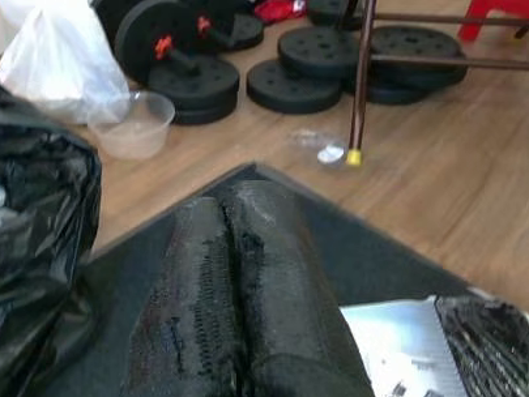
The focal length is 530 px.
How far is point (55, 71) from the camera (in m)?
1.09
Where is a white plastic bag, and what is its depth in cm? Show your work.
Pixel: (59, 64)
Opposite edges: (5, 50), (96, 18)
Size in the image = sqrt((96 - 5)^2 + (50 - 18)^2) = 96 px
Physical size ≈ 20.0 cm
Distance from the camera = focal length * physical size / size in the image = 530 * 20.0 / 96 = 110.4 cm
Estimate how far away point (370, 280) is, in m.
0.75
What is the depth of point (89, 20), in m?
1.09
